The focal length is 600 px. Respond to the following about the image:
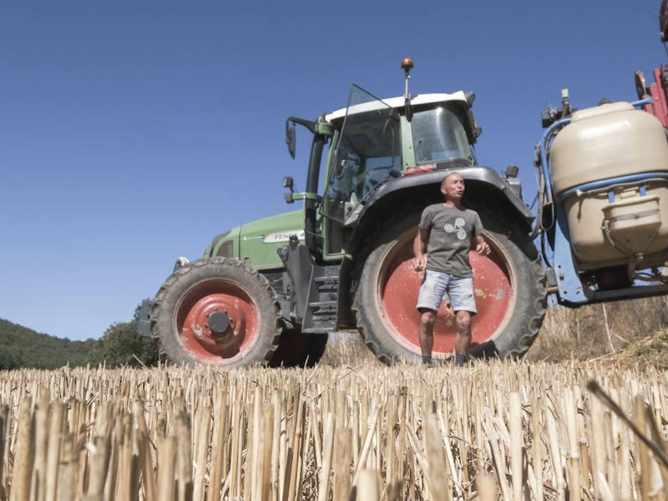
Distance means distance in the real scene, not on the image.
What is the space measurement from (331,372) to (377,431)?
66.5 inches

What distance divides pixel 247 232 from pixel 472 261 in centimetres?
264

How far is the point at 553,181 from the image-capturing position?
380 cm

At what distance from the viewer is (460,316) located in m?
3.81

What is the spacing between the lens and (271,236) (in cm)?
584

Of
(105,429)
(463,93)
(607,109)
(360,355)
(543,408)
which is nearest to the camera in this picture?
(105,429)

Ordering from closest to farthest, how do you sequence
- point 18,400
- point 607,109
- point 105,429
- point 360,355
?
point 105,429
point 18,400
point 607,109
point 360,355

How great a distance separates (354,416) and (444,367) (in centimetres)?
216

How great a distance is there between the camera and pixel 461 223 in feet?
12.3

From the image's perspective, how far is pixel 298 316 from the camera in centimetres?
482

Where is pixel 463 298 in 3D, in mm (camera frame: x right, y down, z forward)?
(800, 301, 3808)

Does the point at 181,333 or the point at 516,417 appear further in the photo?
the point at 181,333

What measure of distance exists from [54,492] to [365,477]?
324 mm

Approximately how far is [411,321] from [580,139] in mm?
1604

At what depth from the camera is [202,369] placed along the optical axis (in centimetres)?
344

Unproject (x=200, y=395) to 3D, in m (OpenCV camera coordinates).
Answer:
(-0.27, 0.29, 1.18)

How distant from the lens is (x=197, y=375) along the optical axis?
232 cm

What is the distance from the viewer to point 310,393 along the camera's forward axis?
1.68m

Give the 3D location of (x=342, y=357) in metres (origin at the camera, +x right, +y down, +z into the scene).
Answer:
(0.14, 1.84, 10.32)

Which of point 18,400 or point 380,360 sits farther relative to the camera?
point 380,360

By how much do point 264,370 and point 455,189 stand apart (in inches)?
65.2

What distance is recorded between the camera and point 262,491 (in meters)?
0.75

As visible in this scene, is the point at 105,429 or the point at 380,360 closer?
the point at 105,429
